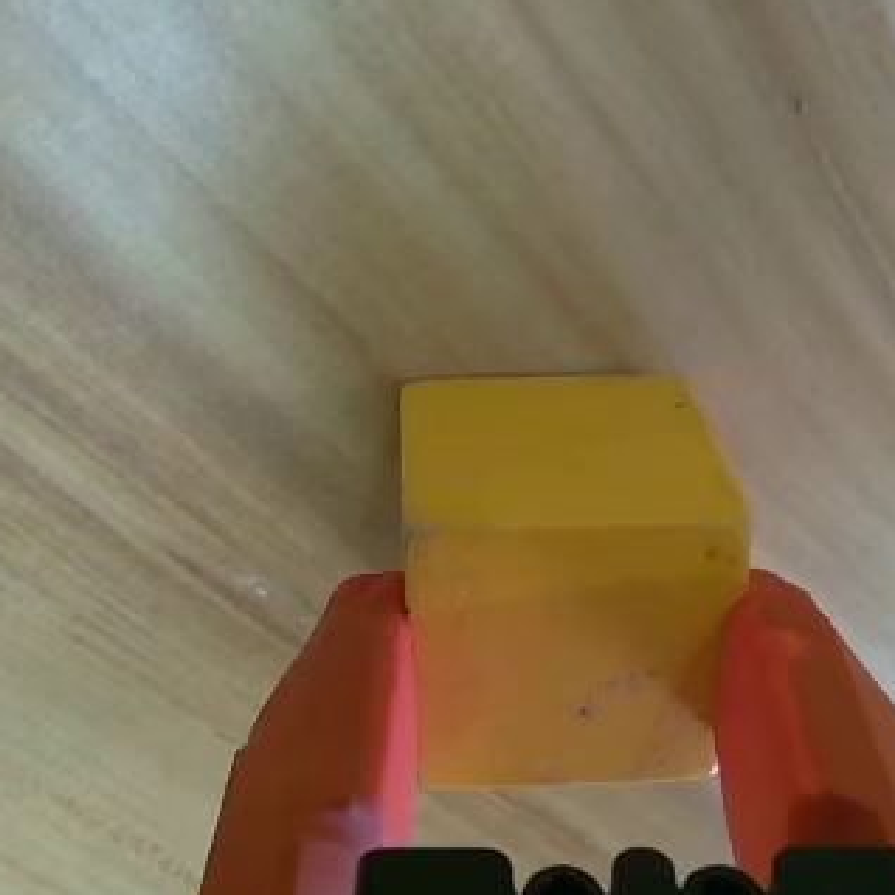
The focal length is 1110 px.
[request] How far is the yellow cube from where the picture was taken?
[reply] 12.7 centimeters or so.
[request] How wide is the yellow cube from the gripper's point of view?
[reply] Close to 3.9 centimeters.
